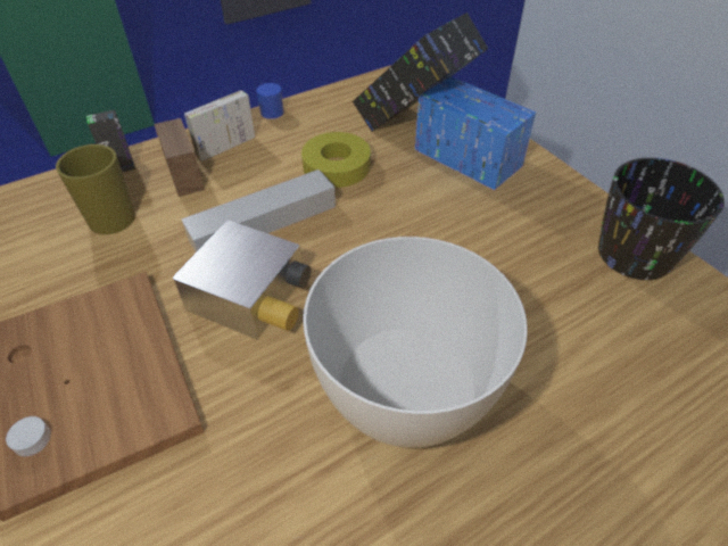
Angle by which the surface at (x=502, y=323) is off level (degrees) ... 81 degrees
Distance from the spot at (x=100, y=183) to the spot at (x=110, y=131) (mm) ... 96 mm
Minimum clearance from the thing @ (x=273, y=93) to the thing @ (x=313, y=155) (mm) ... 82 mm
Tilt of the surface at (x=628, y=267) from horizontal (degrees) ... 80 degrees
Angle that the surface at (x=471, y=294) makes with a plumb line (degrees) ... 10 degrees
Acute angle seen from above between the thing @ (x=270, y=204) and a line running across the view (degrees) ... 31 degrees
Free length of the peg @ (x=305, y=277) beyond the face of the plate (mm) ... 13 mm
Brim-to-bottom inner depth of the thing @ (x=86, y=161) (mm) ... 65 mm
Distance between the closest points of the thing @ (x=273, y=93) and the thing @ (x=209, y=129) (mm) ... 34 mm
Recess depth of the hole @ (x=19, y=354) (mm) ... 5 mm
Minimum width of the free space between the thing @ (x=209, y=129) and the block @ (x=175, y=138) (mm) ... 5 mm
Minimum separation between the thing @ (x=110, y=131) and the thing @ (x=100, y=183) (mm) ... 46 mm
